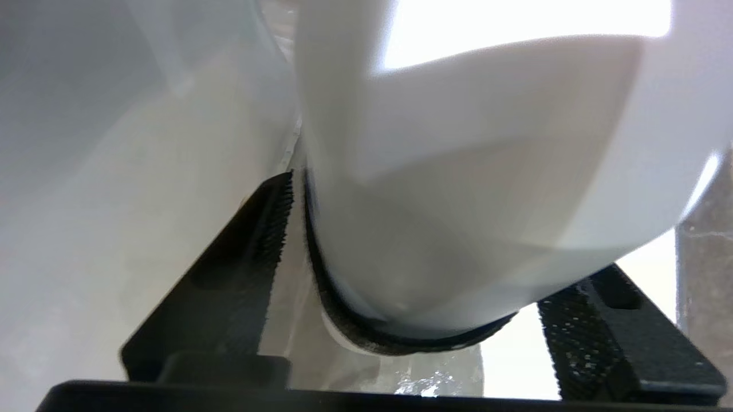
I'd like to know the distance between pixel (x=689, y=253) and pixel (x=331, y=375).
A) 28.3 centimetres
B) 13.5 centimetres
C) 59.5 centimetres
D) 125.1 centimetres
Answer: A)
What's the spatial distance between pixel (x=423, y=369) and pixel (x=674, y=268)?
A) 35.3 centimetres
B) 21.3 centimetres
C) 12.9 centimetres
Answer: B)
pixel (x=331, y=375) or pixel (x=674, y=268) nearer to camera
A) pixel (x=331, y=375)
B) pixel (x=674, y=268)
Answer: A)
From where this photo was taken, how far away is pixel (x=328, y=349)?
A) 122.2 centimetres
B) 23.5 centimetres
C) 70.6 centimetres
D) 40.8 centimetres
Answer: B)
Checking: how far is pixel (x=423, y=369) from my camera right now?
A) 23.3 centimetres
B) 10.8 centimetres
C) 5.0 centimetres
Answer: A)
